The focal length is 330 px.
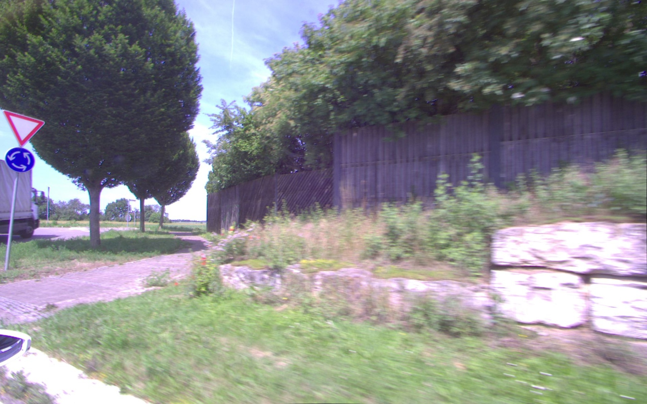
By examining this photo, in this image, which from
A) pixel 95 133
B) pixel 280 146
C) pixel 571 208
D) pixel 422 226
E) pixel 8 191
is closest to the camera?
pixel 571 208

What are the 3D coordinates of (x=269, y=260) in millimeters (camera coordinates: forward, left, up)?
(5348, 875, -818)

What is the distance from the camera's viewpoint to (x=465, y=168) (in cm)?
572

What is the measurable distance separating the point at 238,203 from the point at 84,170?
8.37 meters

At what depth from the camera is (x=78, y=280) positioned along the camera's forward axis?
7.25 metres

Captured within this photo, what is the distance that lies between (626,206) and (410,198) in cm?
309

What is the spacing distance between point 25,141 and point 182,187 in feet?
64.5

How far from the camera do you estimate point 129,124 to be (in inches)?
391

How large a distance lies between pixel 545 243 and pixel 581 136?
8.56 feet

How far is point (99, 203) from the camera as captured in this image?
453 inches

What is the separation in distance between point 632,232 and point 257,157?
13.1 m

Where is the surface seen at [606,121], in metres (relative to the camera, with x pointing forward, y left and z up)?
(4.81, -4.10, 1.22)

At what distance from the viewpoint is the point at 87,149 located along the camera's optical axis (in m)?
9.85

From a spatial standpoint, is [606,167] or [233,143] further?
[233,143]

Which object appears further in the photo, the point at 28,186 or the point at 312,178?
the point at 28,186

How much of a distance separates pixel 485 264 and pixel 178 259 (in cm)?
923

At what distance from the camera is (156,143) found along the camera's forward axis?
1124 cm

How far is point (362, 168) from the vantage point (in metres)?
6.67

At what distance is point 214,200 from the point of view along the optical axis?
923 inches

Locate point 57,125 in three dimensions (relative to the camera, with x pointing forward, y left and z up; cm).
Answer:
(905, 728, 218)

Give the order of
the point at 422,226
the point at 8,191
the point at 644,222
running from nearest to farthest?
the point at 644,222 → the point at 422,226 → the point at 8,191

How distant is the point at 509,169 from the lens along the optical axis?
536 cm

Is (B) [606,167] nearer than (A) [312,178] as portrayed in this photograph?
Yes
